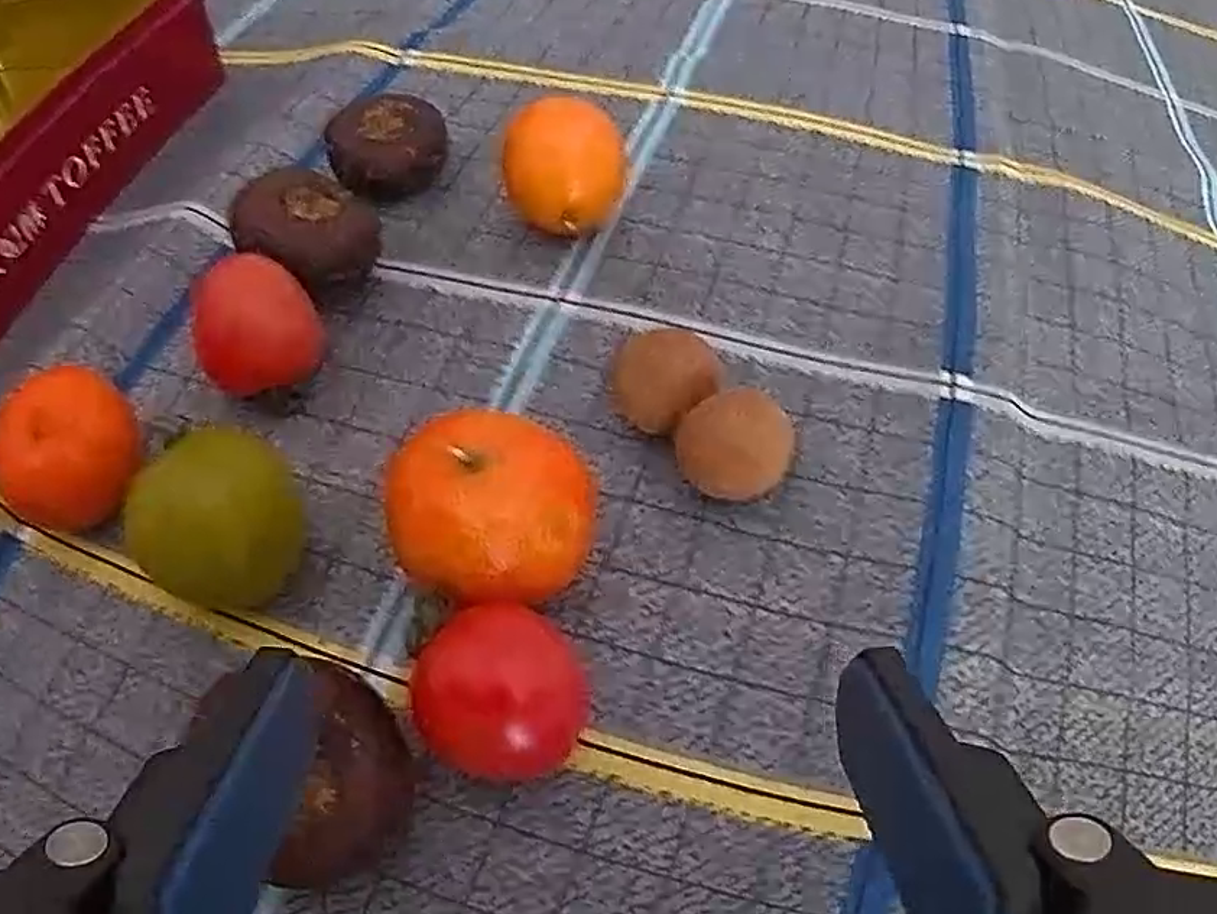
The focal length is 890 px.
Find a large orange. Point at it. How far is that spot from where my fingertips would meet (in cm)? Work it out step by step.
Where the fingertips would meet: at (583, 674), depth ≈ 12.9 cm
Large orange: at (490, 506), depth ≈ 15.9 cm
Ahead = object depth - fingertip depth = 15.9 - 12.9 = 3.0 cm
Right of the fingertips ≈ -1.6 cm
Down from the fingertips ≈ -2.3 cm
Distance = sqrt(ahead^2 + right^2 + down^2) = sqrt(3.0^2 + (-1.6)^2 + (-2.3)^2) = 4.1 cm
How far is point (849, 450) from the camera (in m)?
0.200
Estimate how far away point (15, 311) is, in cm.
24.1
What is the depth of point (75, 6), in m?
0.316
